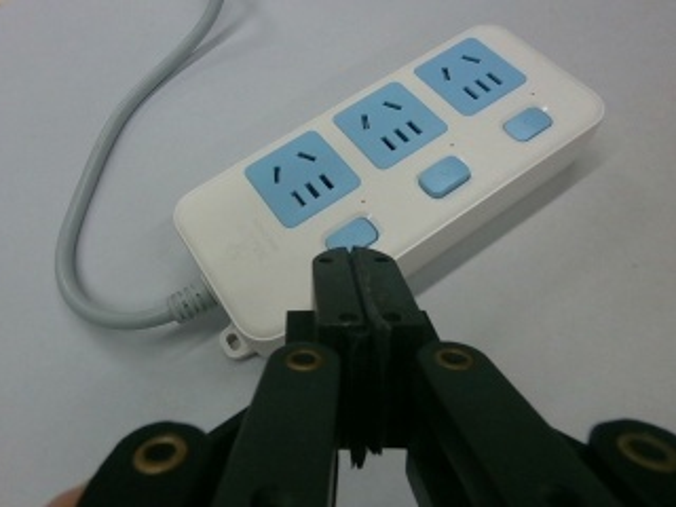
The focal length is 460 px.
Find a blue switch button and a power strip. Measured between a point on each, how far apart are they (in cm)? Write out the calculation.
Blue switch button: at (358, 235), depth ~ 16.4 cm
Power strip: at (423, 155), depth ~ 17.6 cm
Difference in the image plane ~ 4.1 cm
Depth difference = 17.6 - 16.4 = 1.2 cm
Straight-line distance = sqrt(difference in the image plane**2 + depth difference**2) = sqrt(4.1**2 + 1.2**2) = 4.3 cm
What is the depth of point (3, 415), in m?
0.176
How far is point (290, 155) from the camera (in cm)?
18.1
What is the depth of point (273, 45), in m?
0.257
